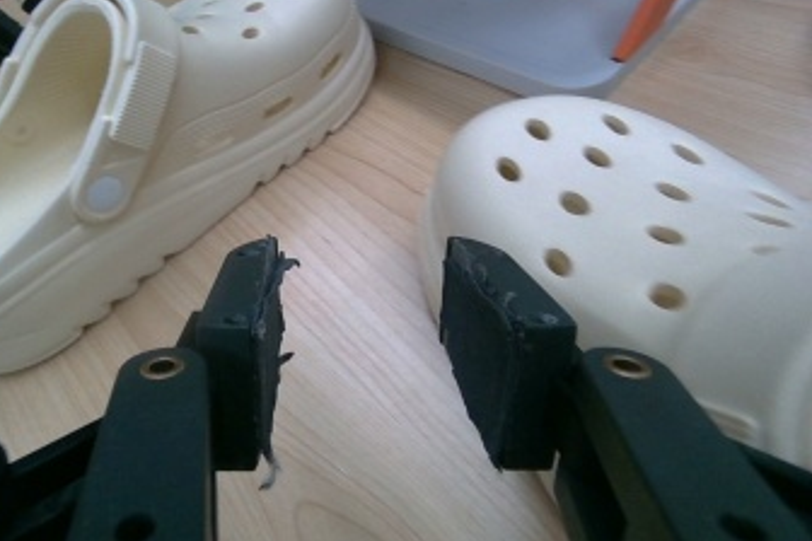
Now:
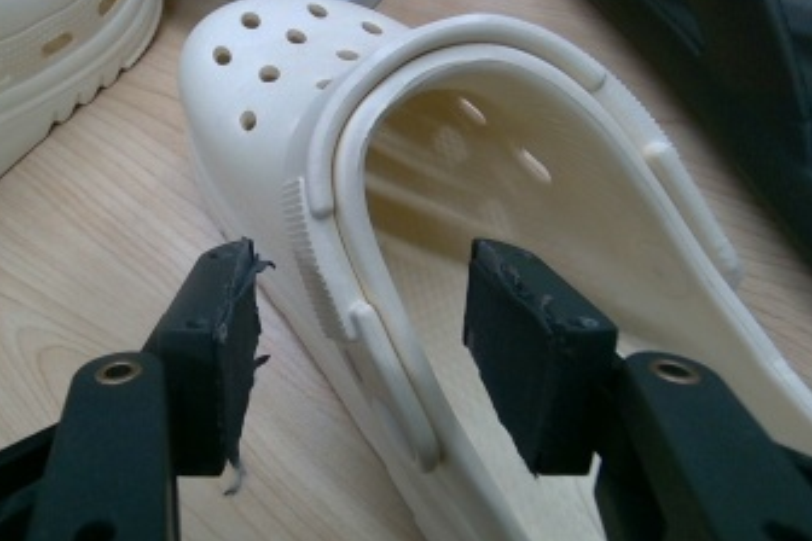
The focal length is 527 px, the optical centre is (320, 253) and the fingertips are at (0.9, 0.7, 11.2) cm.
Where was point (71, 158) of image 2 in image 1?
[274, 223]
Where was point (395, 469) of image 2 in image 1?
out of view
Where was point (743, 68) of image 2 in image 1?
out of view
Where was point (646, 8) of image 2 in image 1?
out of view
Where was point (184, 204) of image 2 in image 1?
[401, 298]
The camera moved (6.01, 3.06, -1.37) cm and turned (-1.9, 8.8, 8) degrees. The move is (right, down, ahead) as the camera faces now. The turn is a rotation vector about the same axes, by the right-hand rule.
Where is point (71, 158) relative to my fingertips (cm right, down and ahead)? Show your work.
Same point in image 1: (274, 223)
Lens distortion: small
Without the rotation = (274, 223) rotated by (1.9, -8.8, -8) degrees = (186, 217)
Disparity in x = 186 − 71 = 115 px
Pixels from centre = 186 − 320 = -134 px
Depth = (focal length × move right − pixels from centre × move ahead) / disparity = (527 × 6.01 − (-134) × (-1.37)) / 115 = (3167.27 − 183.58) / 115 = 2983.69 / 115 = 25.9 cm
Right of the camera = (x − centre x) × depth / focal length = (71 − 320) × 25.9 / 527 = -12.2 cm
Down from the camera = (y − centre y) × depth / focal length = (158 − 253) × 25.9 / 527 = -4.7 cm
From the fingertips = (right, down, depth) − fingertips = (-12.2, -4.7, 25.9) − (0.9, 0.7, 11.2) = (-13.1, -5.4, 14.7) cm
Between the fingers? no
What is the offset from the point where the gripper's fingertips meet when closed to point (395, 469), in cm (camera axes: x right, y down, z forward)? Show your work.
Same point in image 1: out of view, so can't triangulate
Depth by eye ≈ 14.7 cm
Right of the camera = (x − centre x) × depth / focal length = (395 − 320) × 14.7 / 527 = 2.1 cm
Down from the camera = (y − centre y) × depth / focal length = (469 − 253) × 14.7 / 527 = 6.0 cm
From the fingertips = (right, down, depth) − fingertips = (2.1, 6.0, 14.7) − (0.9, 0.7, 11.2) = (1.2, 5.3, 3.5) cm
Between the fingers? no
